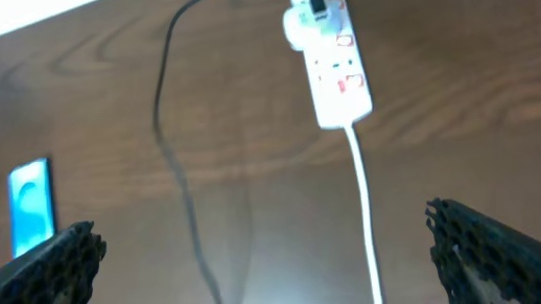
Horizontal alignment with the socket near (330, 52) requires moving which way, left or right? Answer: I'm going with right.
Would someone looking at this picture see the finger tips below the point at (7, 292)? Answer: No.
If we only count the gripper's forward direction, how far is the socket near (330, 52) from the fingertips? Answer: The socket near (330, 52): 34.3cm.
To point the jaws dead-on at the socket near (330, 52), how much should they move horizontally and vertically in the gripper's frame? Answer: You'd move 9.7cm to the right and 3.4cm down.
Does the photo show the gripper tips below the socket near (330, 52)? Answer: Yes.
